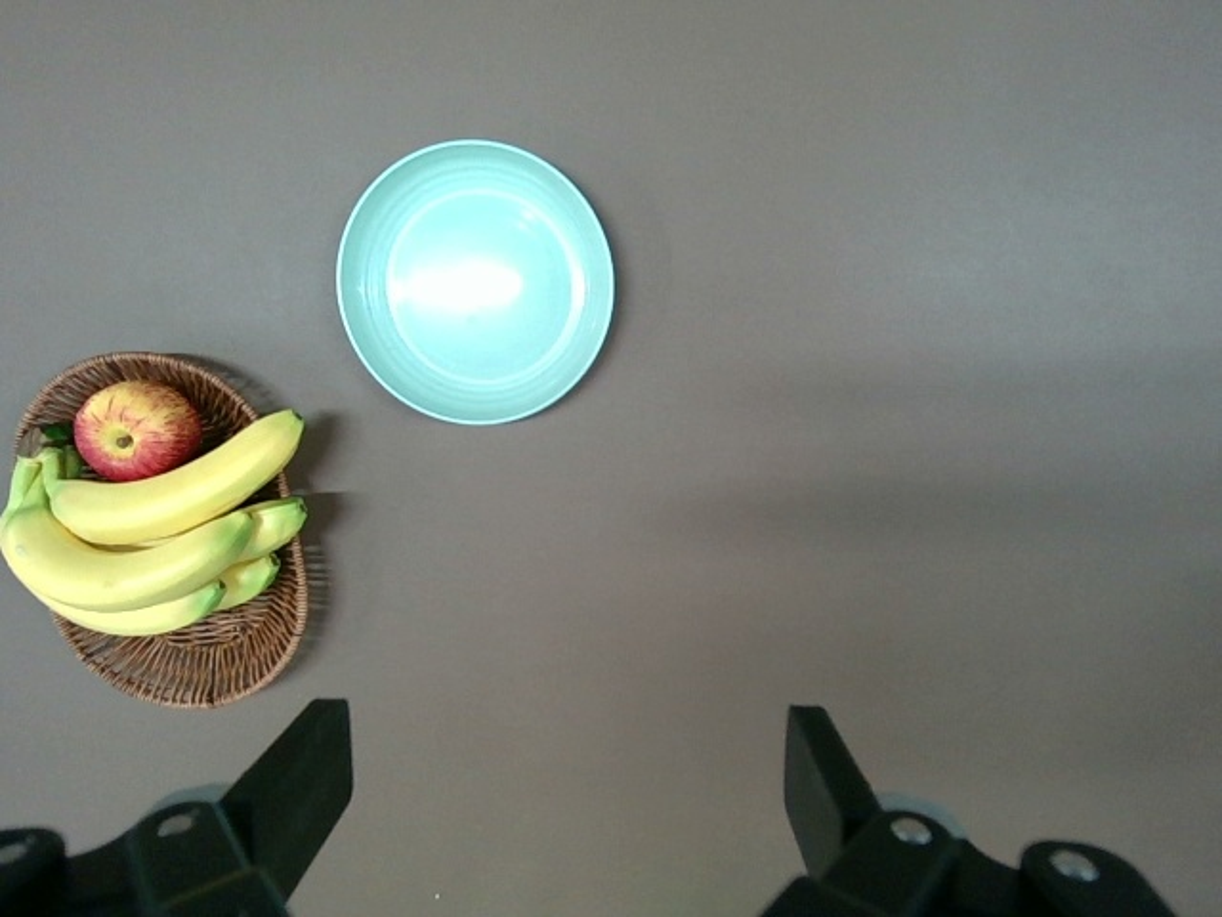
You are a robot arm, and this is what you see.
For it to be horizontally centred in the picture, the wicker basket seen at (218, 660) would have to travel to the right.
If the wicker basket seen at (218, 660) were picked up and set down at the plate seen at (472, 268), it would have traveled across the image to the right.
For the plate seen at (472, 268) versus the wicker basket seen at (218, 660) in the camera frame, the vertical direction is up.
